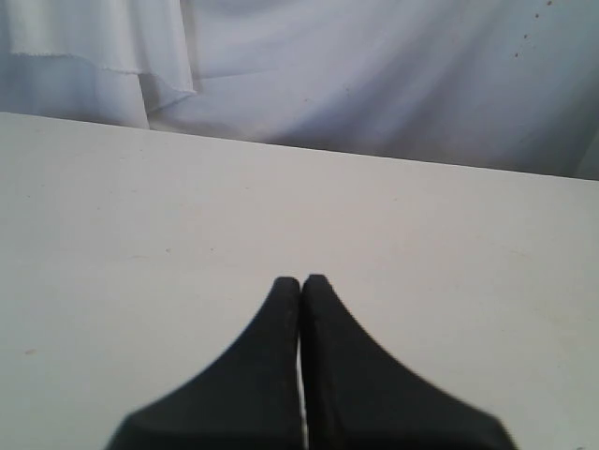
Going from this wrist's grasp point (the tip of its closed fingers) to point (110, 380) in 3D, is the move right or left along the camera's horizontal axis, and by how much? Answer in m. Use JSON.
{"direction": "left", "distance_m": 0.131}

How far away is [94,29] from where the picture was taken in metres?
0.743

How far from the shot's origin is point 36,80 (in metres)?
0.792

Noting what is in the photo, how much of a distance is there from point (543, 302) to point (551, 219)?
0.566ft

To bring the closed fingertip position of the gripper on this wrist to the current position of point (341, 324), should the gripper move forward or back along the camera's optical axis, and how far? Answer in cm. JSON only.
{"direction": "back", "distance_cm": 3.0}

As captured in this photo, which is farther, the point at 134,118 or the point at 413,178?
the point at 134,118

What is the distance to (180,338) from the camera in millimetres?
358

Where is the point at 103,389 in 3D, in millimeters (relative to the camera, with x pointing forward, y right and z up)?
(315, -132, -125)

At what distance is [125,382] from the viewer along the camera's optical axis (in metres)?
0.322

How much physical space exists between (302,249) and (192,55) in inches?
19.85

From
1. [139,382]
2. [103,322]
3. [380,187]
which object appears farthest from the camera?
[380,187]

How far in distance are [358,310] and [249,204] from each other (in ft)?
0.660

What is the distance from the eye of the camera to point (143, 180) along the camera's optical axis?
1.880 ft

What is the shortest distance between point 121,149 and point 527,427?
1.864 ft

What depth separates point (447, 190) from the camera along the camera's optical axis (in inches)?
23.97

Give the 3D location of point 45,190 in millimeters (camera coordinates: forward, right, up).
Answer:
(534, -290, 15)

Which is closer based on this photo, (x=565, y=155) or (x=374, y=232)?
(x=374, y=232)

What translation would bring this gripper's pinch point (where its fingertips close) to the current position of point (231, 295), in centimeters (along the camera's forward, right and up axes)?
(28.3, -5.9, -4.8)

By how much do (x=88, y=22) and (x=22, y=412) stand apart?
631 mm

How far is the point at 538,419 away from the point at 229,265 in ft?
0.901

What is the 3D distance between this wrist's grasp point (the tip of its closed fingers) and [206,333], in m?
0.265

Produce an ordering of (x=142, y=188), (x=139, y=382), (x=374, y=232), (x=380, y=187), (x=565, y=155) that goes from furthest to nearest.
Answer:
(x=565, y=155), (x=380, y=187), (x=142, y=188), (x=374, y=232), (x=139, y=382)

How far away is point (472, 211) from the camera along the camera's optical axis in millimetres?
566

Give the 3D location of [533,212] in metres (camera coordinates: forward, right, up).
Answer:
(0.575, 0.292, -0.010)

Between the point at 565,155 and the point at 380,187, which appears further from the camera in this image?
the point at 565,155

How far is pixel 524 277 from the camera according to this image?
0.458 metres

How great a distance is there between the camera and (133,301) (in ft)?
1.279
